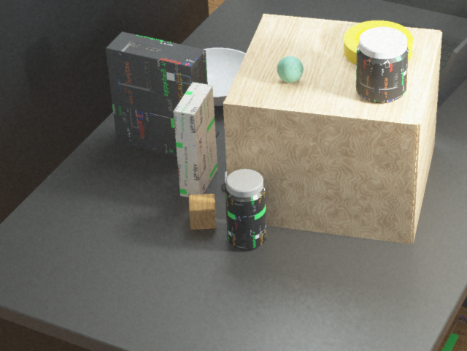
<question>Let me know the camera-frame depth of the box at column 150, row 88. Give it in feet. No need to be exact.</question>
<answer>7</answer>
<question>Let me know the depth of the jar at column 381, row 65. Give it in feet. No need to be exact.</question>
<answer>6</answer>
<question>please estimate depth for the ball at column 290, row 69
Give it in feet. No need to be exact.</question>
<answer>7</answer>
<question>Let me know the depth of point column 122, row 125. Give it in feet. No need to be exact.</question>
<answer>8</answer>
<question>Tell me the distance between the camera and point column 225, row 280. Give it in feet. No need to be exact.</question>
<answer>7</answer>
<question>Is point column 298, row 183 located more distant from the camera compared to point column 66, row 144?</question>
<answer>No</answer>
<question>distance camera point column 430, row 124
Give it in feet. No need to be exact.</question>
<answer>7</answer>
